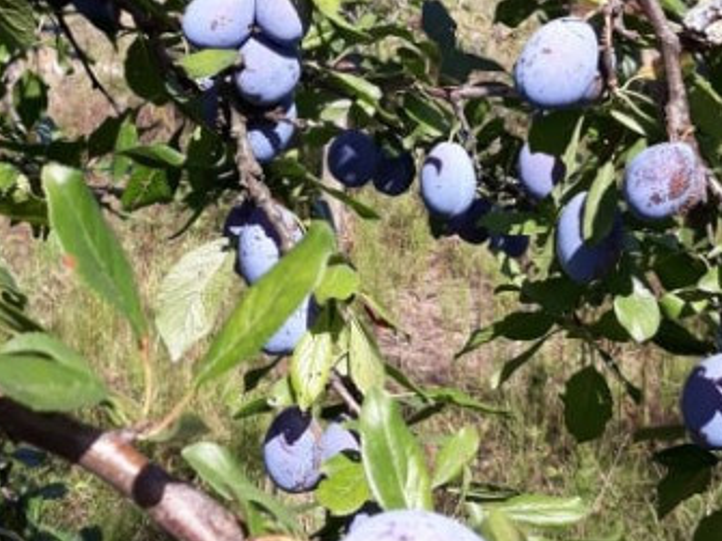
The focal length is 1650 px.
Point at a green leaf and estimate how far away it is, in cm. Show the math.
Pixel: (268, 304)
Endpoints: (197, 384), (330, 231)
Apparent span = √((330 − 197)² + (384 − 231)²) = 203 px
True span ≈ 4.3 cm
Depth = focal length × true span ÷ apparent span = 1650 × 4.3 ÷ 203 = 35.0 cm
